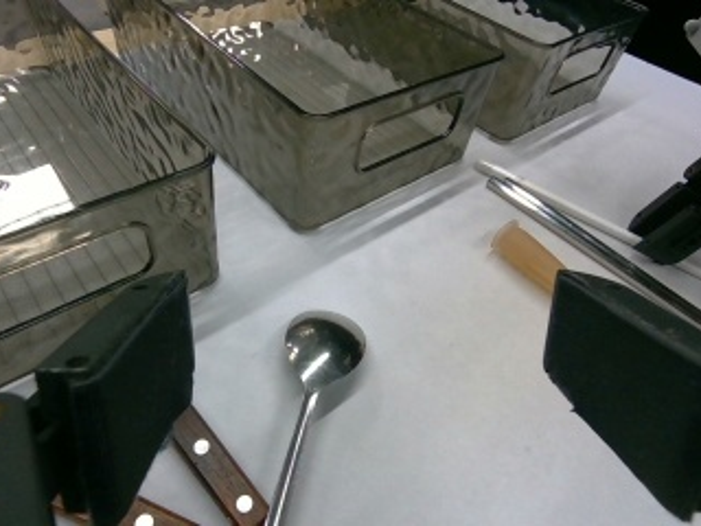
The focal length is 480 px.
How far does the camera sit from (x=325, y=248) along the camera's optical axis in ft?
0.878

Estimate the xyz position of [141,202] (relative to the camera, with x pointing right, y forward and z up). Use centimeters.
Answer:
(-7.8, 17.4, 2.2)

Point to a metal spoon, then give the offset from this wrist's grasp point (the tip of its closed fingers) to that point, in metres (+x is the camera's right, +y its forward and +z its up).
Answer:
(325, 347), offset (-0.017, 0.105, -0.031)

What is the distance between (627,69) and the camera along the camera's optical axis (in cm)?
49.5

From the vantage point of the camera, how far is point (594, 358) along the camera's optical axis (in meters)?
0.084

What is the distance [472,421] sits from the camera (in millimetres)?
210

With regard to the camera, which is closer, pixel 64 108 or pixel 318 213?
pixel 318 213

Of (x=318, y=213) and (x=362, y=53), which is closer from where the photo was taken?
(x=318, y=213)

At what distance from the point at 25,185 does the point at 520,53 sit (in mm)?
321

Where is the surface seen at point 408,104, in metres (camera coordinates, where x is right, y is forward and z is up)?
(0.031, 0.255, 0.085)

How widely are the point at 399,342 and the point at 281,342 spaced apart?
0.057 meters

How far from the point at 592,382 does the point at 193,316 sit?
0.602 ft

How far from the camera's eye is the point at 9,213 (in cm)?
25.0

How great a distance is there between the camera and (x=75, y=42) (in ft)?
0.886

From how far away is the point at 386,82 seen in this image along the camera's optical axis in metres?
0.374

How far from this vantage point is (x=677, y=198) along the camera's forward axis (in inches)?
11.40

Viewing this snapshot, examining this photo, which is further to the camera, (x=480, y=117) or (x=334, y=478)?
(x=480, y=117)

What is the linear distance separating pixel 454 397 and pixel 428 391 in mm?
12
